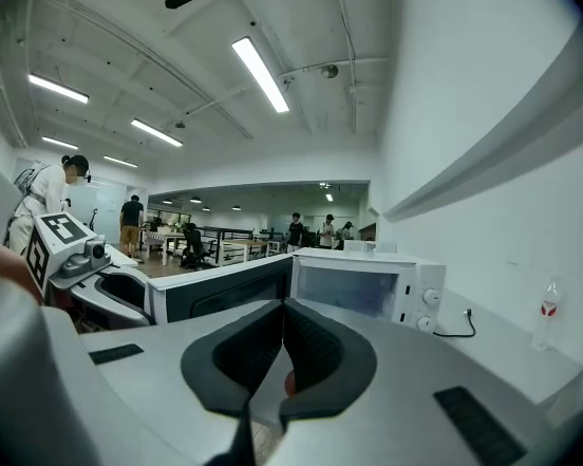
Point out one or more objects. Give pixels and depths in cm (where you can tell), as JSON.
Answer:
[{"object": "bottle", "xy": [549, 312]}, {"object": "white microwave", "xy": [382, 284], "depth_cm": 48.3}]

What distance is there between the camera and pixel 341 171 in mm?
2776

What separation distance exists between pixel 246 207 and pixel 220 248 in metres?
1.627

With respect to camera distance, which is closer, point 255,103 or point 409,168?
point 409,168

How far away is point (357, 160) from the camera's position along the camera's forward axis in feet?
8.767

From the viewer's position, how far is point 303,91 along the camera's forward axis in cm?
187.6

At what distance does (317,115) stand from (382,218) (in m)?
2.181

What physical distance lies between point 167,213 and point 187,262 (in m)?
2.755

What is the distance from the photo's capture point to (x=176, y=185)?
4.356 metres

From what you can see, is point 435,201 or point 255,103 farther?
point 255,103

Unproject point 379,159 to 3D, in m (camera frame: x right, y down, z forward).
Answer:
(1.591, -1.297, 2.489)

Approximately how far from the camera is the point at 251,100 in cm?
221.8

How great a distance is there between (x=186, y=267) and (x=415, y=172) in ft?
13.891

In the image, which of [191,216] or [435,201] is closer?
[435,201]

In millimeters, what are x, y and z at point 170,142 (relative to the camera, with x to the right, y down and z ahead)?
(-2569, -1889, 2573)

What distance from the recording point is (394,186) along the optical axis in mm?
1753

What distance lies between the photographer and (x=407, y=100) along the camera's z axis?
98.8 centimetres

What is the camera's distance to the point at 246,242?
3.539 m
